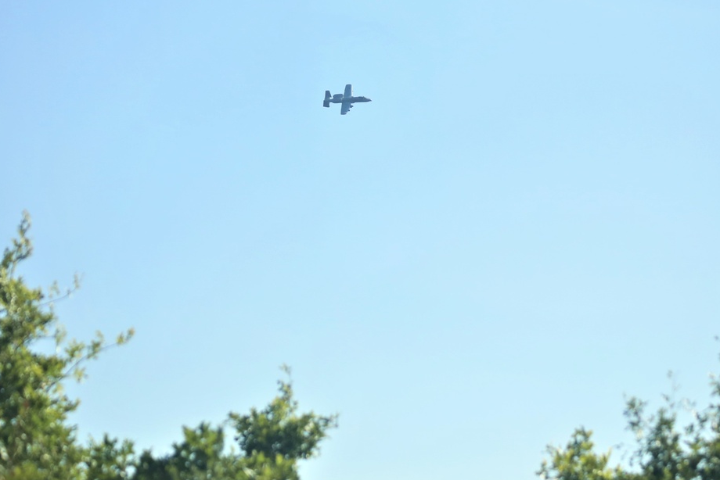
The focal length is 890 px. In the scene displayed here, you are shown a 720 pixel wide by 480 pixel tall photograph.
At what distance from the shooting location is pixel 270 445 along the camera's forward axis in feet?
143

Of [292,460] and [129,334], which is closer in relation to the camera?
[292,460]

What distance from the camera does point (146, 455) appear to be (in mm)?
35966

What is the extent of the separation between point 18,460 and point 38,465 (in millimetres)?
930

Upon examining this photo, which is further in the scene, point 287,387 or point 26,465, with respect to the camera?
point 287,387

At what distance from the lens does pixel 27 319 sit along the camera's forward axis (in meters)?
42.9

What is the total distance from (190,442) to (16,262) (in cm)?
1668

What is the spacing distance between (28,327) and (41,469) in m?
9.14

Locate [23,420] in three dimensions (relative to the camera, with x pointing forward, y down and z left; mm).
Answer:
(37968, 7740, 14362)

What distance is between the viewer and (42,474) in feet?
110

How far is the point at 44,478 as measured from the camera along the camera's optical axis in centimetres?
3375

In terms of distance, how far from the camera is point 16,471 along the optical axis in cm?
3173

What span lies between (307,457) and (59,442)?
39.3ft

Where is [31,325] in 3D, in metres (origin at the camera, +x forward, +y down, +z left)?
(42.65, 4.11, 15.74)

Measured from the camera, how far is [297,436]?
143 ft

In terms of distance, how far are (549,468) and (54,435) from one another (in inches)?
846

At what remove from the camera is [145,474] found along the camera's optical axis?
3559cm

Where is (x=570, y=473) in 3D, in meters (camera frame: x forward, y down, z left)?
(38.51, 10.09, -9.07)

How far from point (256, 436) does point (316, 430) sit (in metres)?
2.99

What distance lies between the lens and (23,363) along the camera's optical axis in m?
39.8
